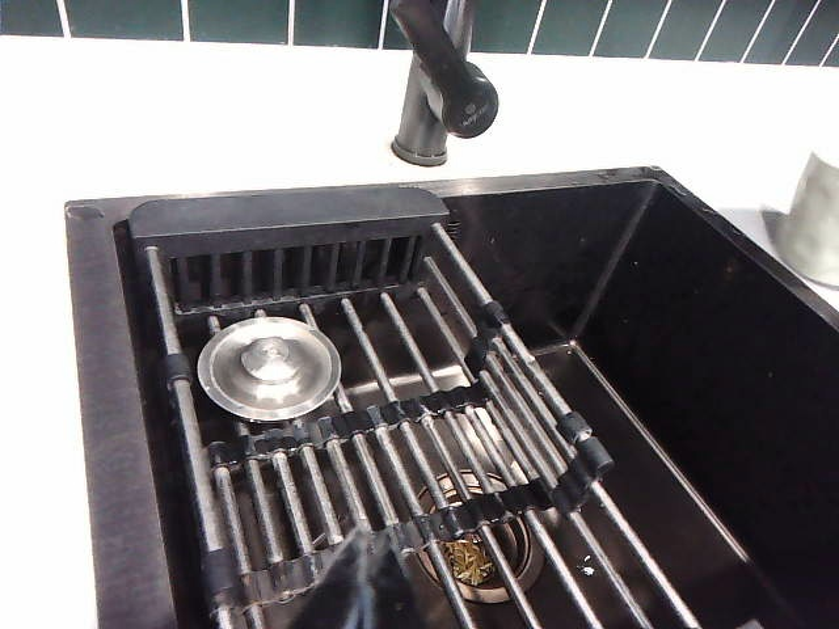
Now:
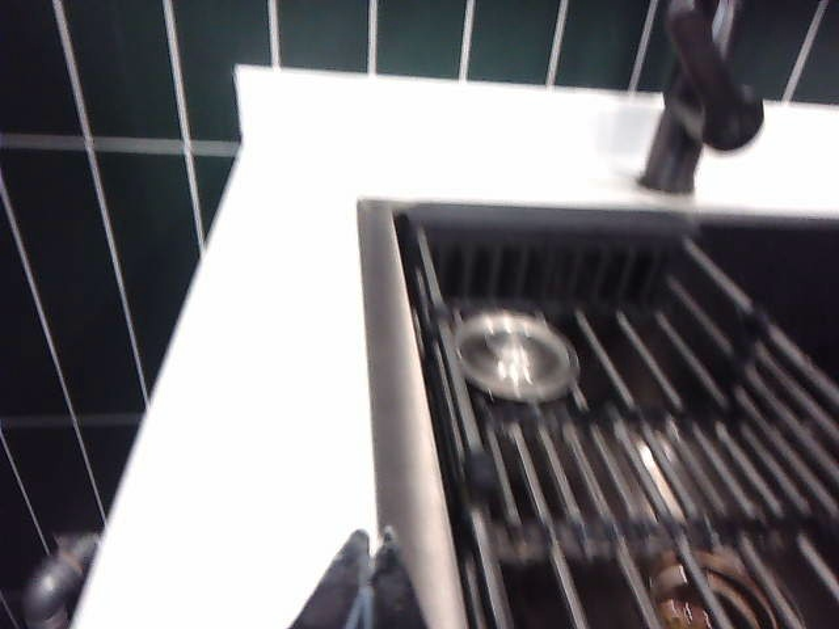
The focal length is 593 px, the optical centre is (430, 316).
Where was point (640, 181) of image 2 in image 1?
[395, 146]
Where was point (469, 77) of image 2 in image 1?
[196, 34]
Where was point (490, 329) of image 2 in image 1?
[248, 345]
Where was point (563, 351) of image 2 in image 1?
[325, 354]
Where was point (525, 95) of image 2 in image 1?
[263, 52]
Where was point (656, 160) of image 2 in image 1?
[408, 127]
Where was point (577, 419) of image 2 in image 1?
[341, 428]
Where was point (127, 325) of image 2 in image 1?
out of view
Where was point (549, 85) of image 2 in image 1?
[290, 43]
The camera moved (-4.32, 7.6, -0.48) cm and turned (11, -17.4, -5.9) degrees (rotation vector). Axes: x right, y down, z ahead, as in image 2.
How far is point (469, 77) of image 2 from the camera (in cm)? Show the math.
Match in image 1: (196, 34)
Lens distortion: small
Without the rotation = (196, 34) rotated by (-11, 17.4, 5.9) degrees = (416, 165)
Shift in y = 165 − 77 = 88 px
Pixels from centre = 165 − 316 = -151 px
Depth = (focal length × move down − pixels from centre × move ahead) / shift = (593 × 7.6 − (-151) × (-0.48)) / 88 = (4506.8 − 72.48) / 88 = 4434.32 / 88 = 50.4 cm
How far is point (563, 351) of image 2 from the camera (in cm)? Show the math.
Match in image 1: (325, 354)
Lens distortion: small
Without the rotation = (325, 354) rotated by (-11, 17.4, 5.9) degrees = (497, 469)
Shift in y = 469 − 351 = 118 px
Pixels from centre = 469 − 316 = 153 px
Depth = (focal length × move down − pixels from centre × move ahead) / shift = (593 × 7.6 − 153 × (-0.48)) / 118 = (4506.8 − (-73.44)) / 118 = 4580.24 / 118 = 38.8 cm
